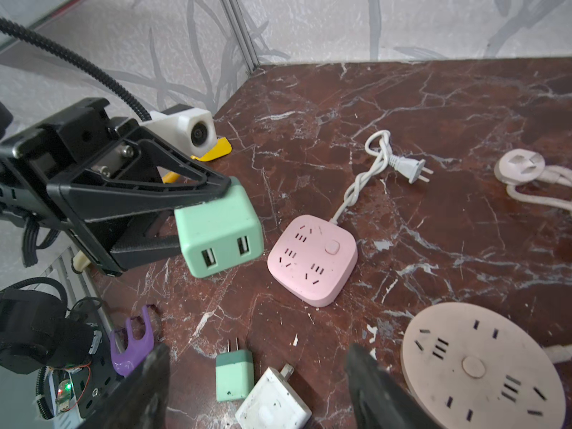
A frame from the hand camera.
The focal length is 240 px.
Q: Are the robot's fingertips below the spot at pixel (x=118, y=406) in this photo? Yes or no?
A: no
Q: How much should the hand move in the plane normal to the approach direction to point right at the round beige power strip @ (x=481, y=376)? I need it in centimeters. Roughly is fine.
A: 19 centimeters right and 11 centimeters down
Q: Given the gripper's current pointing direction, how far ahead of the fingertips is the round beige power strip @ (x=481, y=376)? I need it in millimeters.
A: 56 millimeters
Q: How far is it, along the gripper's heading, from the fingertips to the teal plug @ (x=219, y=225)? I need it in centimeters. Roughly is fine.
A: 4 centimeters
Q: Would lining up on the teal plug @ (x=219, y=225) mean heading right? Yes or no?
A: no
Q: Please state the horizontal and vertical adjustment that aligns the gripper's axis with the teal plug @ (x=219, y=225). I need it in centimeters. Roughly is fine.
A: 2 centimeters left and 3 centimeters up
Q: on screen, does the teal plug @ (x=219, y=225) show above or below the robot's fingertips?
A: above
